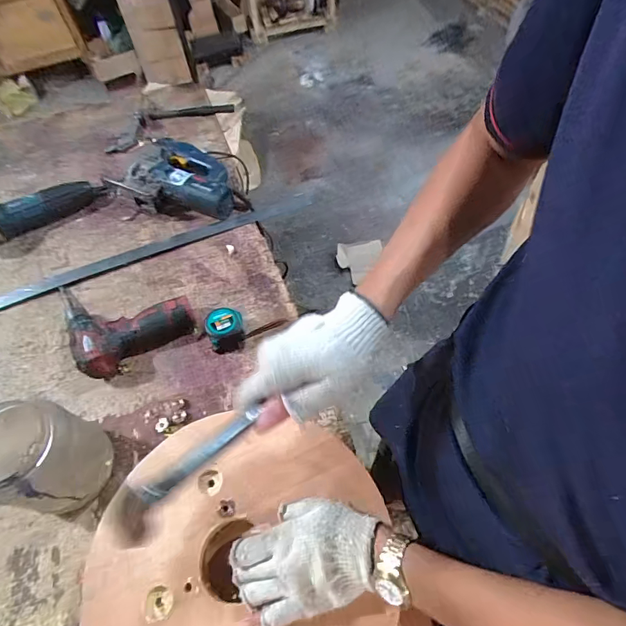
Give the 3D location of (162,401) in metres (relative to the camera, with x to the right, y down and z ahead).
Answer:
(-0.236, 0.139, 0.637)

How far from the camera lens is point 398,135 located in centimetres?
188.1

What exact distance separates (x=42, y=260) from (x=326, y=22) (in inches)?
86.06

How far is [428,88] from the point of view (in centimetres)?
198.4

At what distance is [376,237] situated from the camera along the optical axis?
1676 mm

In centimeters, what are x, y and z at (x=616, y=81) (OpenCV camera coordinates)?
(13.5, -10.3, 18.6)

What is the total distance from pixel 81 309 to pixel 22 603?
42.5cm

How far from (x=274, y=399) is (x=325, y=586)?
0.661 ft

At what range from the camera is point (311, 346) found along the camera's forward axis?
1.123 feet

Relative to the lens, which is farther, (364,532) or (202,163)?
(202,163)

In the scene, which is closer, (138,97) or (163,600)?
(163,600)

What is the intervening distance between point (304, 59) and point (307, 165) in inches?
29.48

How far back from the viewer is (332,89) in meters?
2.119

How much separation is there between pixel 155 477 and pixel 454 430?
33.2cm

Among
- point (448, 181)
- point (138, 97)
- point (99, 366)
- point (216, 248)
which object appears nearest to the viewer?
point (448, 181)

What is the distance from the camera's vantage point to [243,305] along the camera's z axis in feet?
2.359

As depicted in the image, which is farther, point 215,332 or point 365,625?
point 215,332

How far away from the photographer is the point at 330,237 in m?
1.699

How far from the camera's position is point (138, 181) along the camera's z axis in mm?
799

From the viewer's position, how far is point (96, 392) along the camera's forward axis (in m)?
0.646

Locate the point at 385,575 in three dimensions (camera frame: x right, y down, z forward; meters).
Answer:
(0.065, 0.236, 0.372)

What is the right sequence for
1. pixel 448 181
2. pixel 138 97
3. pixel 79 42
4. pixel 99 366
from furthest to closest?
pixel 79 42
pixel 138 97
pixel 99 366
pixel 448 181

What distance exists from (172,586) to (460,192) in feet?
1.583
